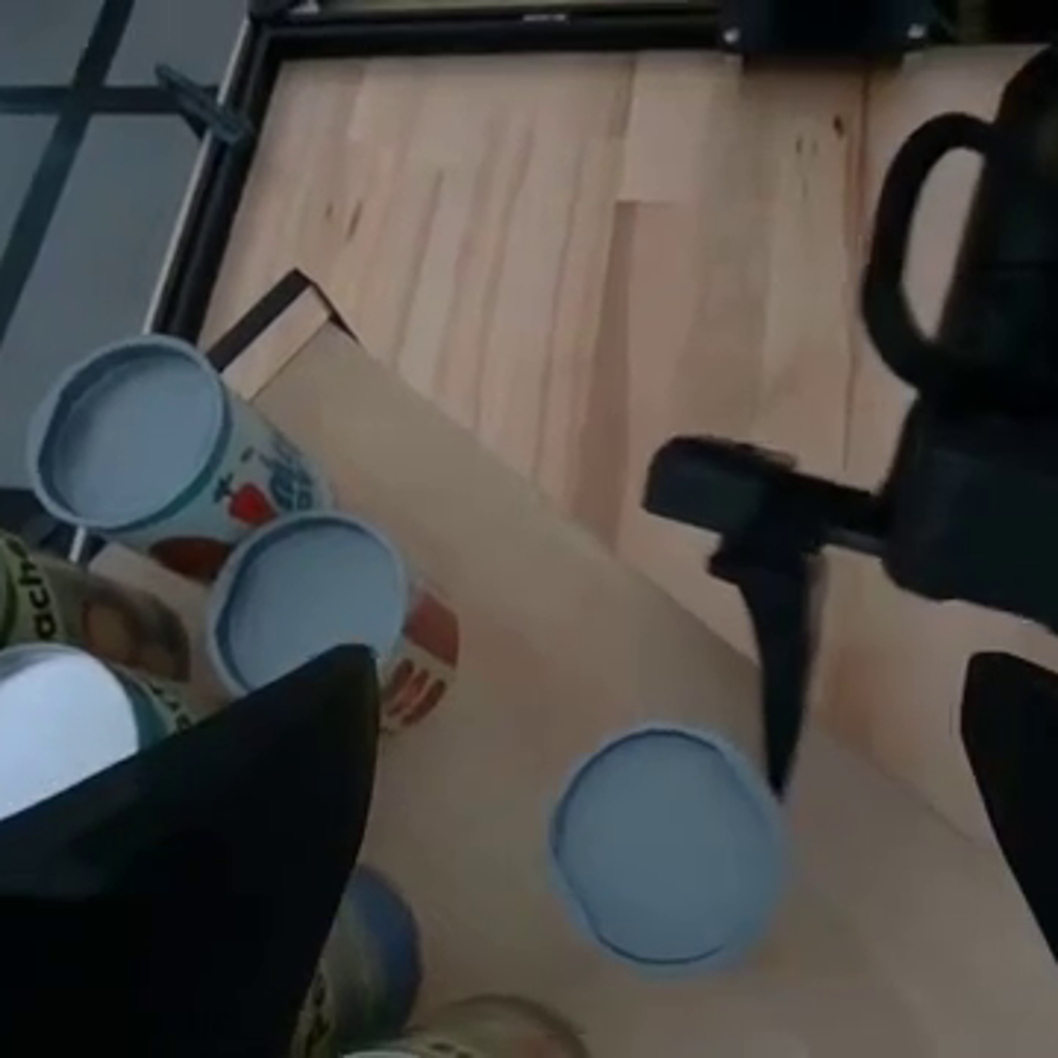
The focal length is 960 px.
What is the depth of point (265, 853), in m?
0.076
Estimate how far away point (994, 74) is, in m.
0.554
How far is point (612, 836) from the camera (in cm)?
24.6
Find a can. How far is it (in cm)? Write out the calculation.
Position in the image: (171, 471)
Opposite edges: (63, 374), (236, 541)
Apparent span = √((236 − 63)² + (541 − 374)²) = 240 px
Real span ≈ 7.3 cm
Depth = focal length × real span ÷ apparent span = 960 × 7.3 ÷ 240 = 29.2 cm
